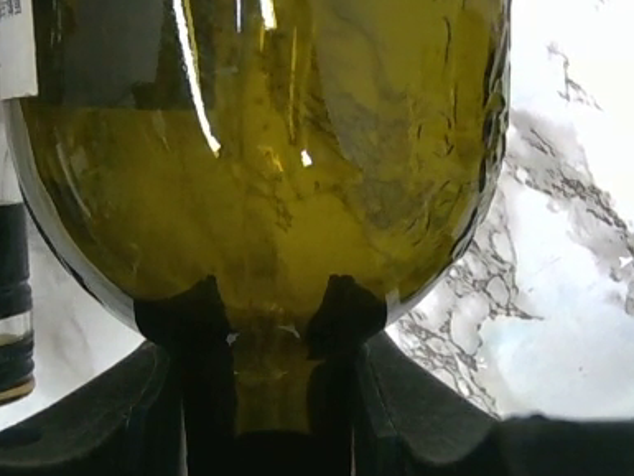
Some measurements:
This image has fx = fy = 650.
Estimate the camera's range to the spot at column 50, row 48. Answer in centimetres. 7.2 centimetres.
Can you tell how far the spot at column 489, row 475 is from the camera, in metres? 0.042 metres.
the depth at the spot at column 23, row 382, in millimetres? 170 millimetres.
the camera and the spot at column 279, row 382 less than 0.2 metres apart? Yes.
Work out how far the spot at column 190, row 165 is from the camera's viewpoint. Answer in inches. 2.8 inches.
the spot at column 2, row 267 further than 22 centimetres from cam No.
